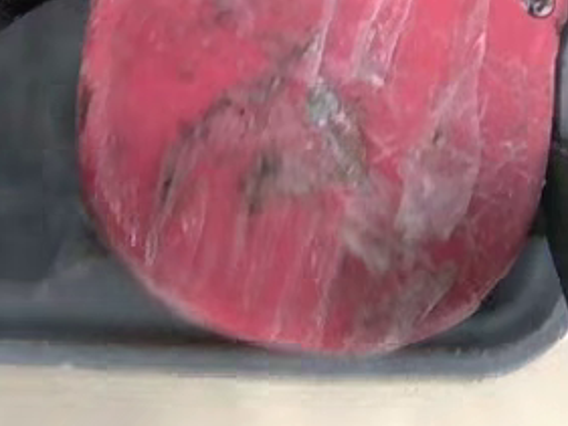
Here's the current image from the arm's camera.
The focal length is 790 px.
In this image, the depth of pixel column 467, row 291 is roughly 9.7 cm.
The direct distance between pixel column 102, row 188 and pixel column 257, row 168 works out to 1.7 cm.
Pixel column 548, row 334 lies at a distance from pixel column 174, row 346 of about 5.0 cm.
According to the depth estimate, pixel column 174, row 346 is 10.7 cm from the camera.
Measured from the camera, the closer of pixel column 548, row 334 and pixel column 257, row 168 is pixel column 257, row 168.
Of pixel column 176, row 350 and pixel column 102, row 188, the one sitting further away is pixel column 176, row 350.
